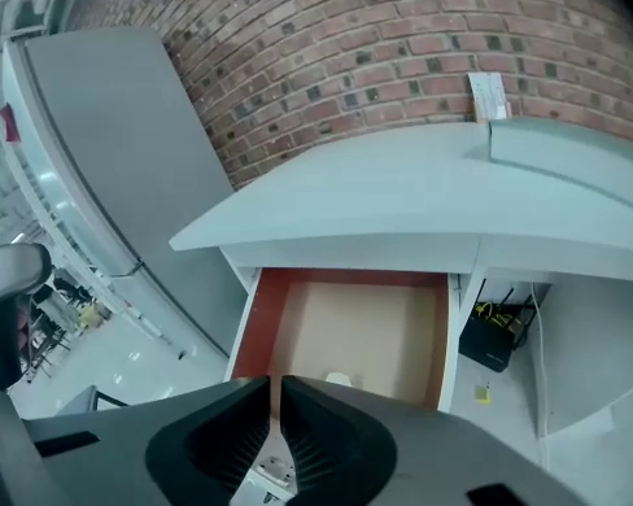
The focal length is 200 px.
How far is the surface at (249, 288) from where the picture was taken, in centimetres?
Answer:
Around 30.7 centimetres.
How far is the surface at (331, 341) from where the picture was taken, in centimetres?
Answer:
Around 30.5 centimetres.
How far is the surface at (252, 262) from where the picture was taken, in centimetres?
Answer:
Around 25.7 centimetres.
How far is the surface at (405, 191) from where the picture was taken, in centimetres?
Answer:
Around 13.0 centimetres.
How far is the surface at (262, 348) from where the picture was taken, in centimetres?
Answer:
Around 30.1 centimetres.
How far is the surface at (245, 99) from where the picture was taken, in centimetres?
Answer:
Around 57.8 centimetres.
